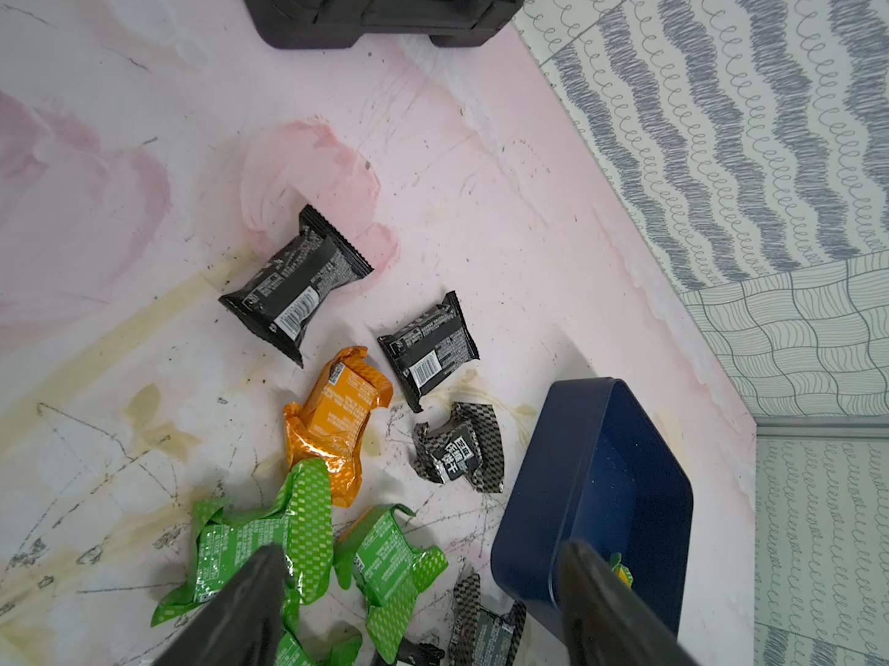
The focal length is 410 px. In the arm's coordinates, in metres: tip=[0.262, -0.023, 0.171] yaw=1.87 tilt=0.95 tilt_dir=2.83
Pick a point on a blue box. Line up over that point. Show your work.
Blue box: pixel (603, 485)
Going straight down, the gripper lands at: (234, 504)
Error right in the image ~ 0.360 m
Error up in the image ~ -0.009 m (measured in the arm's xy plane; from this camera angle, the point appears above the landing spot)
Image right, in the arm's axes = (cos(yaw), sin(yaw)) = (cos(1.87), sin(1.87)) = (-0.295, 0.956)
Image up, in the arm's axes = (-sin(yaw), cos(yaw)) = (-0.956, -0.295)
Move = error right * image right + error up * image up = 0.360 * (-0.295, 0.956) + (-0.009) * (-0.956, -0.295) = (-0.098, 0.347) m
Goal = tip + move = (0.262, -0.023) + (-0.098, 0.347) = (0.164, 0.324) m
Distance to move = sqrt((-0.098)**2 + 0.347**2) = 0.361 m
Already lined up (within 0.02 m)? 0.361 >= 0.02, so no
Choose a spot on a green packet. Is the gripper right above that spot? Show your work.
Green packet: pixel (395, 571)
Going straight down, the gripper lands at: (234, 504)
Error right in the image ~ 0.091 m
Error up in the image ~ -0.041 m
Image right, in the arm's axes = (cos(yaw), sin(yaw)) = (cos(1.87), sin(1.87)) = (-0.295, 0.956)
Image up, in the arm's axes = (-sin(yaw), cos(yaw)) = (-0.956, -0.295)
Move = error right * image right + error up * image up = 0.091 * (-0.295, 0.956) + (-0.041) * (-0.956, -0.295) = (0.012, 0.099) m
Goal = tip + move = (0.262, -0.023) + (0.012, 0.099) = (0.274, 0.076) m
Distance to move = sqrt(0.012**2 + 0.099**2) = 0.100 m
Lined up (within 0.02 m)? 0.100 >= 0.02, so no
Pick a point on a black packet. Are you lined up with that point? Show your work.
Black packet: pixel (318, 261)
Going straight down, the gripper lands at: (234, 504)
Error right in the image ~ 0.023 m
Error up in the image ~ 0.121 m
Image right, in the arm's axes = (cos(yaw), sin(yaw)) = (cos(1.87), sin(1.87)) = (-0.295, 0.956)
Image up, in the arm's axes = (-sin(yaw), cos(yaw)) = (-0.956, -0.295)
Move = error right * image right + error up * image up = 0.023 * (-0.295, 0.956) + 0.121 * (-0.956, -0.295) = (-0.122, -0.014) m
Goal = tip + move = (0.262, -0.023) + (-0.122, -0.014) = (0.140, -0.037) m
Distance to move = sqrt((-0.122)**2 + (-0.014)**2) = 0.123 m
Lined up (within 0.02 m)? 0.123 >= 0.02, so no
